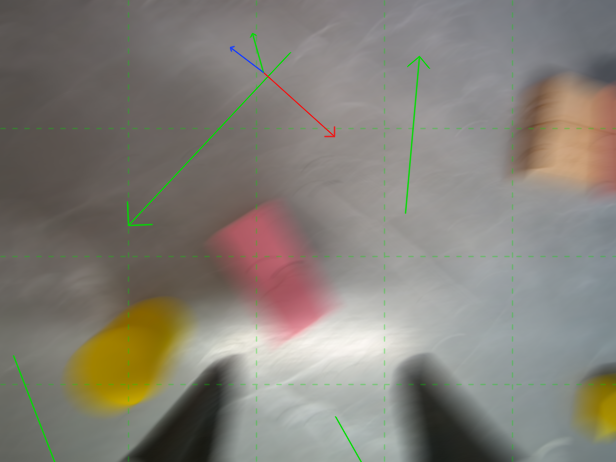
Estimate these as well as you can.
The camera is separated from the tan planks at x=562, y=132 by 0.140 m.
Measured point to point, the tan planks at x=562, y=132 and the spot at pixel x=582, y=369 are 0.163 m apart.
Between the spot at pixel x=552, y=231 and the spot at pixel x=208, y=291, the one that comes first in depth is the spot at pixel x=208, y=291.
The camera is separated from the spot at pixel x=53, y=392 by 0.130 m.
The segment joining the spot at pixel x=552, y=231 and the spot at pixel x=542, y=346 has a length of 0.075 m.
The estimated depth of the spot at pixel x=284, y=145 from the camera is 0.133 m.
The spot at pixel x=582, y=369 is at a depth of 0.182 m.
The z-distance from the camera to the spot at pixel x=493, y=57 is 0.144 m.
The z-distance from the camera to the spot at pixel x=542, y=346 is 0.174 m.
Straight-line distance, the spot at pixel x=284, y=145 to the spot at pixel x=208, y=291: 0.080 m.
